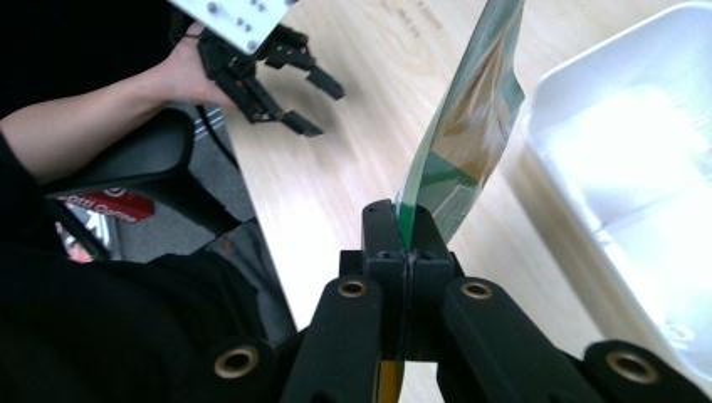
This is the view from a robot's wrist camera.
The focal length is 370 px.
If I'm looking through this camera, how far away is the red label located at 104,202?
Close to 117.3 centimeters.
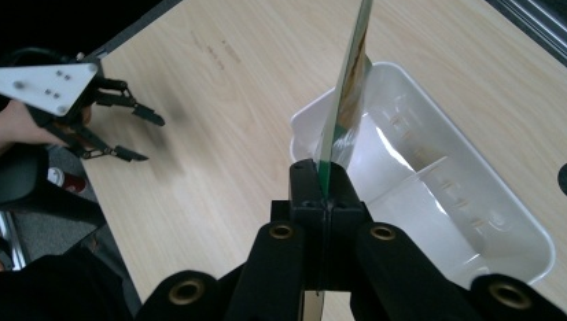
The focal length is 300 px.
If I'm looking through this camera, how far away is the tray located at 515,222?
Close to 26.5 centimeters.
